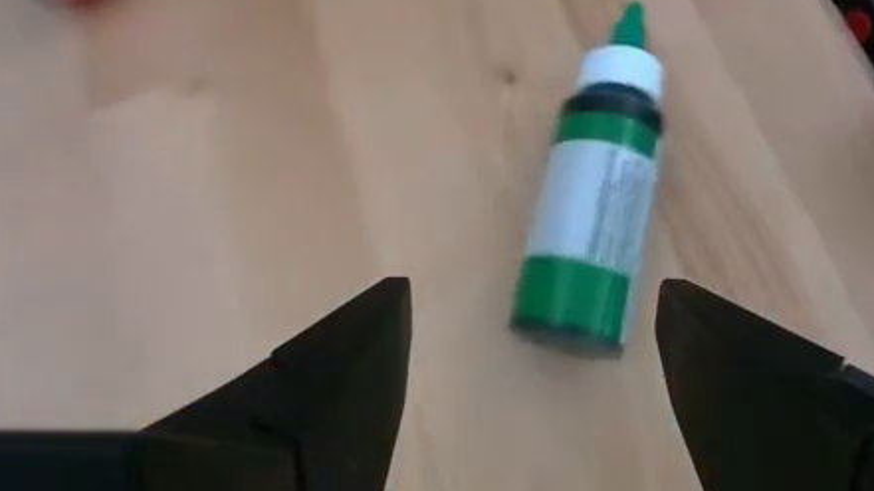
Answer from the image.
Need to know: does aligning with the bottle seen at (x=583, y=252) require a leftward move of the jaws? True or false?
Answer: false
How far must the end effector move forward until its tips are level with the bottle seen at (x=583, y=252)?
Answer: Something like 7.0 centimeters.
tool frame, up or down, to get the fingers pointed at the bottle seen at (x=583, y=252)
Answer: Shift down.
